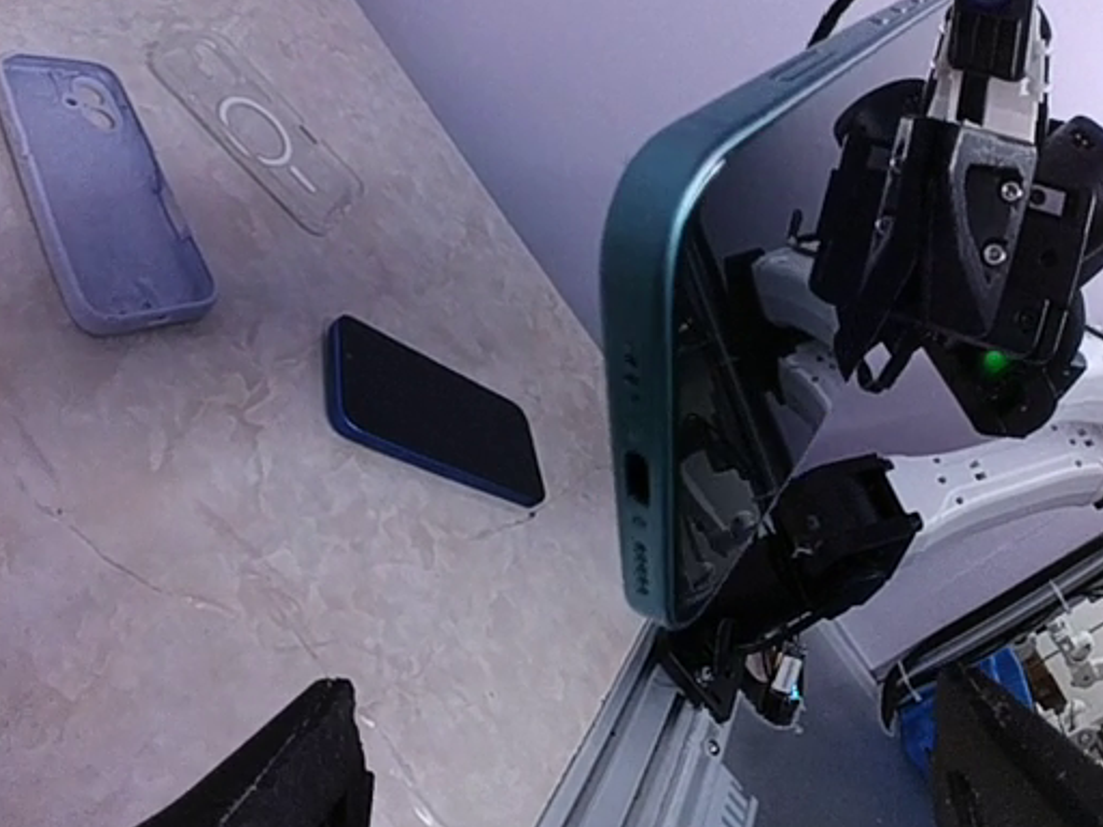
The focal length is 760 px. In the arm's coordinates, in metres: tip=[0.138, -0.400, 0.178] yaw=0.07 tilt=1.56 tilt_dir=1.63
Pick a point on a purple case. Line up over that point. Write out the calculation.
Purple case: pixel (98, 192)
Where the gripper would land: below the image
Error right in the image ≈ -0.170 m
Error up in the image ≈ 0.207 m
Image right, in the arm's axes = (cos(yaw), sin(yaw)) = (cos(0.07), sin(0.07)) = (0.998, 0.070)
Image up, in the arm's axes = (-sin(yaw), cos(yaw)) = (-0.070, 0.998)
Move = error right × image right + error up × image up = -0.170 × (0.998, 0.070) + 0.207 × (-0.070, 0.998) = (-0.184, 0.195) m
Goal = tip + move = (0.138, -0.400) + (-0.184, 0.195) = (-0.046, -0.205) m
Distance to move = √((-0.184)² + 0.195²) = 0.268 m
Lined up to begin with (within 0.02 m)? 0.268 ≥ 0.02, so no
